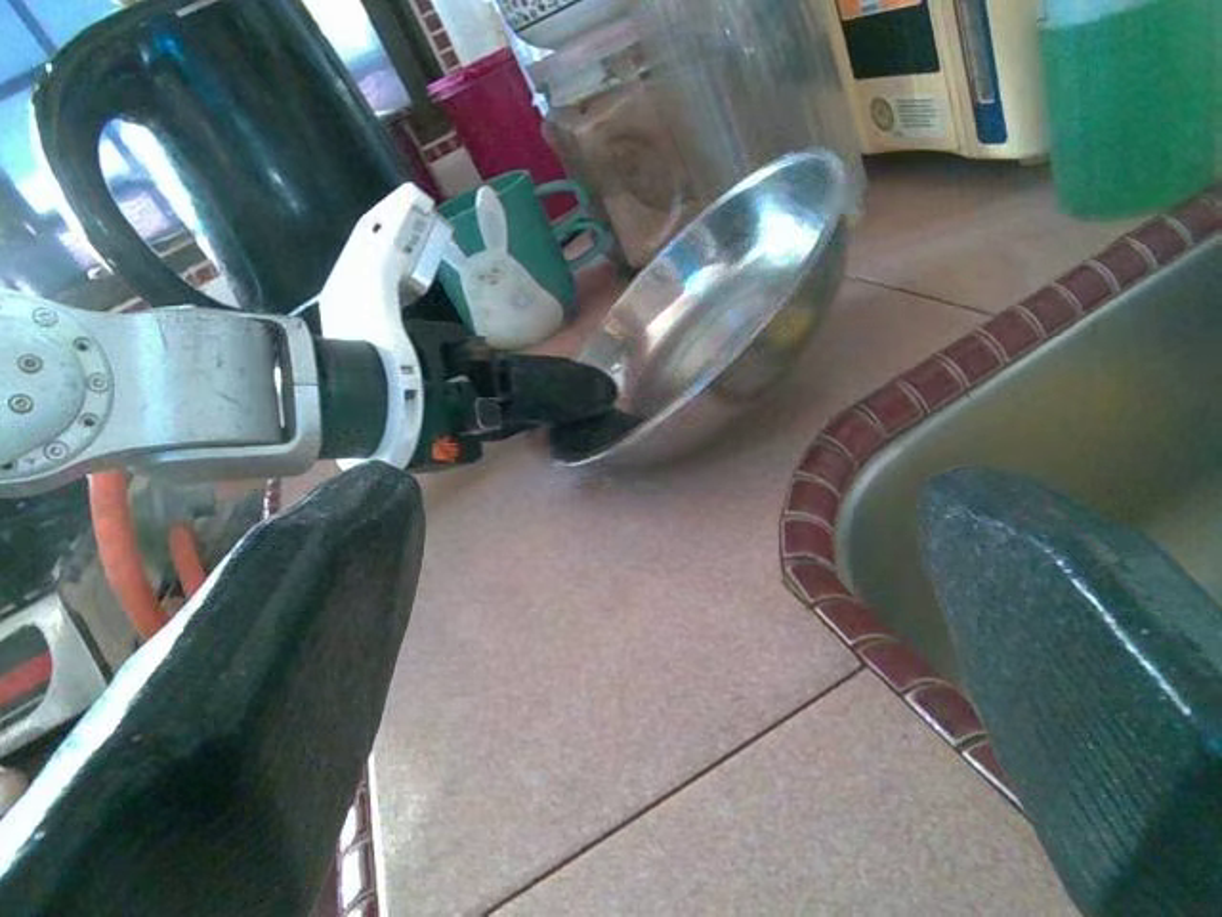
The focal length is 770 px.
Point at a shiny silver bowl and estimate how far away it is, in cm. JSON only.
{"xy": [718, 316], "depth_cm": 36.7}
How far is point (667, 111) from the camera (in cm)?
44.1
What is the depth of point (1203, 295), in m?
0.314
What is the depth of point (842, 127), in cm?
41.0
